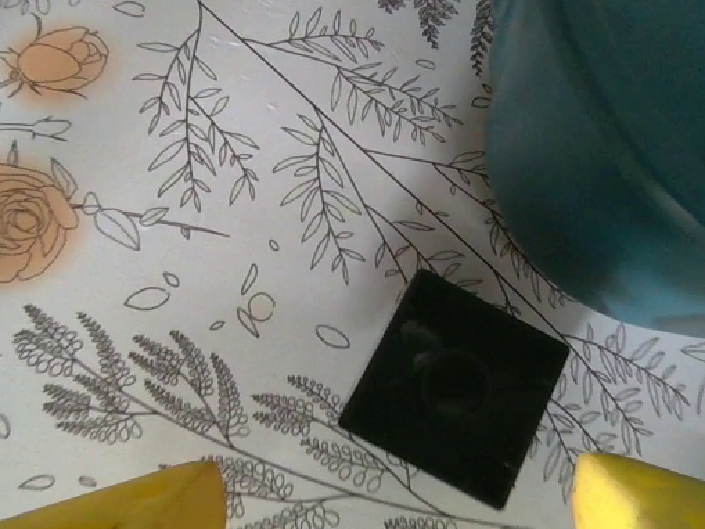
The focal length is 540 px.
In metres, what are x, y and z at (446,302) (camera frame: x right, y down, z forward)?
(0.021, 0.008, 0.116)

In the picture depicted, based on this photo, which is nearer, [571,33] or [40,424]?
[571,33]

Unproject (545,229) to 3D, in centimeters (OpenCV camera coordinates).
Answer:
(3.6, -0.6, 9.8)

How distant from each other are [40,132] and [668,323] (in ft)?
0.45

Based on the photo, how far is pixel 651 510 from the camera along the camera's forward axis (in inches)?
2.60

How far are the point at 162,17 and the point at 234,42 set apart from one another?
1.8 centimetres

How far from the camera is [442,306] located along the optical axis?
0.12 meters

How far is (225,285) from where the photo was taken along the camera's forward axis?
0.386 feet

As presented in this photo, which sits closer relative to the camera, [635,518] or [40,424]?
[635,518]

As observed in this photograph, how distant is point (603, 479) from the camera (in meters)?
0.08

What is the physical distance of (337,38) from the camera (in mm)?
135

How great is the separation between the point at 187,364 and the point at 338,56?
0.265 feet

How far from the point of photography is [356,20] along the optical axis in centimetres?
13.7

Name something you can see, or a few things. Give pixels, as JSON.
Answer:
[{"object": "black brick", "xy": [456, 387]}]

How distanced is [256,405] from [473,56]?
9.9 cm

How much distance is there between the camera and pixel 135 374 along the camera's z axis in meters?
0.11

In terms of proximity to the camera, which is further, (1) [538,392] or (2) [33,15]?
(2) [33,15]

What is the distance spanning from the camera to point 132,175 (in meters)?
0.12
